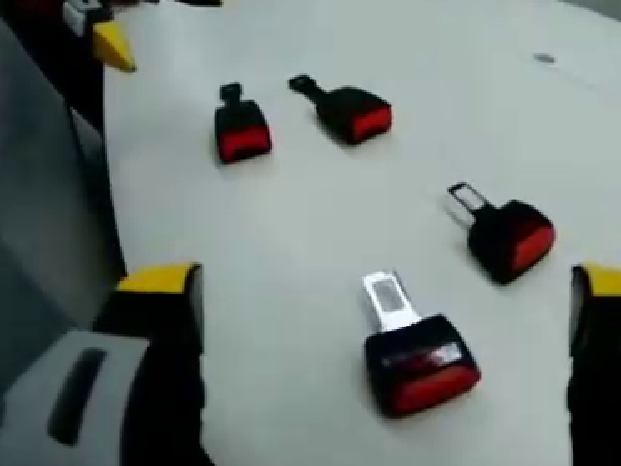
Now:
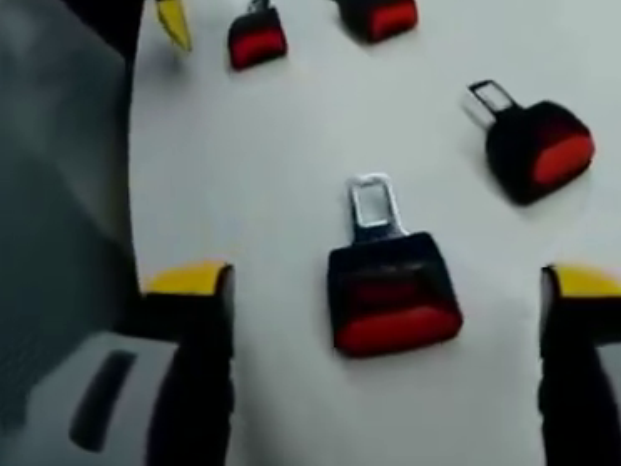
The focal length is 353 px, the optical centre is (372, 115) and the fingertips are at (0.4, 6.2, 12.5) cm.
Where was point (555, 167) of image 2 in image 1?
[528, 255]
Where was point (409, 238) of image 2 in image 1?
[427, 319]
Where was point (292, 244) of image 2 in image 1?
[320, 335]
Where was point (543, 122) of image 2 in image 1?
[515, 219]
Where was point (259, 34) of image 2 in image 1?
[245, 130]
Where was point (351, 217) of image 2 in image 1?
[371, 309]
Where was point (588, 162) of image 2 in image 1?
[550, 247]
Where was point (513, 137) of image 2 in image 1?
[494, 234]
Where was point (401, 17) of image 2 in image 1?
[379, 121]
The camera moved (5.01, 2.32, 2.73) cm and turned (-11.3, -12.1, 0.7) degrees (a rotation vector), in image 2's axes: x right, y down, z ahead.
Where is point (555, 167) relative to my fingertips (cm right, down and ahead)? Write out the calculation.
Same point in image 1: (528, 255)
Lens distortion: too large to triangulate
Depth ≈ 15.6 cm
Right of the camera ≈ 9.0 cm
Down from the camera ≈ 2.6 cm
Offset = (right, down, depth) - fingertips = (9.0, 2.6, 15.6) - (0.4, 6.2, 12.5) = (8.6, -3.6, 3.1) cm
Would the fingertips close on that exact spot? no
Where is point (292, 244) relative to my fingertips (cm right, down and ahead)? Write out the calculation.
Same point in image 1: (320, 335)
Lens distortion: noticeable, but triangulation still works here
Without the rotation = (320, 335) rotated by (11.3, 12.1, -0.7) degrees = (399, 247)
Disparity in x = 399 - 292 = 107 px
Pixels from centre = 399 - 372 = 27 px
Depth = (focal length * move right - pixels from centre * move ahead) / disparity = (353 * 5.01 - 27 * 2.73) / 107 = (1768.53 - 73.71) / 107 = 1694.82 / 107 = 15.8 cm
Right of the camera ≈ -3.8 cm
Down from the camera ≈ 6.2 cm
Offset = (right, down, depth) - fingertips = (-3.8, 6.2, 15.8) - (0.4, 6.2, 12.5) = (-4.2, 0.0, 3.3) cm
Would the fingertips close on that exact spot? no
